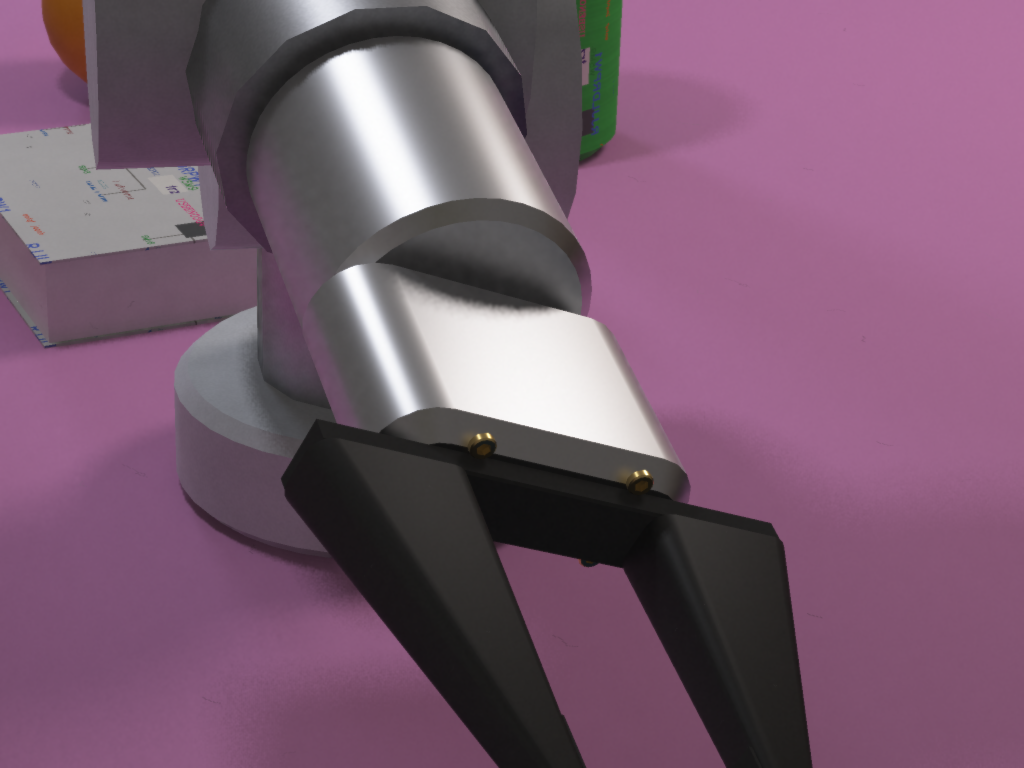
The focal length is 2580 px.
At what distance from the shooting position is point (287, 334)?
0.71m

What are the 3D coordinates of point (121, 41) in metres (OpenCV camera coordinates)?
(-0.083, -0.072, 0.546)

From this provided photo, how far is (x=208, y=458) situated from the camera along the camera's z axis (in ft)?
2.34

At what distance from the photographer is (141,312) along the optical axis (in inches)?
32.96

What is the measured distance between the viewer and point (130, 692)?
0.64 meters

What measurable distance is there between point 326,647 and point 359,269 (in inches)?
8.39

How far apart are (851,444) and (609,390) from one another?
0.31 metres

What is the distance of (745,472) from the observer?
76.2cm

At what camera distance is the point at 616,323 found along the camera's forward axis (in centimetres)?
85.8

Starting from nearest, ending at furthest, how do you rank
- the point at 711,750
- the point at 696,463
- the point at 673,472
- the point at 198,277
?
the point at 673,472
the point at 711,750
the point at 696,463
the point at 198,277

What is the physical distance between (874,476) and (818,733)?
0.470 ft

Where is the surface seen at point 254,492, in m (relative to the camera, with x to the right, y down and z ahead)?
(-0.070, 0.030, 0.704)

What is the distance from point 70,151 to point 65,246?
0.09 m

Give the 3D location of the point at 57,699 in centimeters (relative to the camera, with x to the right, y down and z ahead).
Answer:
(-11.2, 7.8, 63.9)

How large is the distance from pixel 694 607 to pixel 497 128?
0.11 m

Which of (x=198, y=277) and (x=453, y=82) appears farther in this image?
(x=198, y=277)

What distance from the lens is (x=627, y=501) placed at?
0.46 metres

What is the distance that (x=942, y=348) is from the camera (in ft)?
2.78

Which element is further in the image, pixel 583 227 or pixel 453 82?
pixel 583 227

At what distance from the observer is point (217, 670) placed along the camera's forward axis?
65.4cm

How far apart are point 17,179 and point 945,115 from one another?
1.290 ft

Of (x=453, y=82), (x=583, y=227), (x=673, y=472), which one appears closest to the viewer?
(x=673, y=472)

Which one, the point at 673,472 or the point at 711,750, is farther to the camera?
the point at 711,750
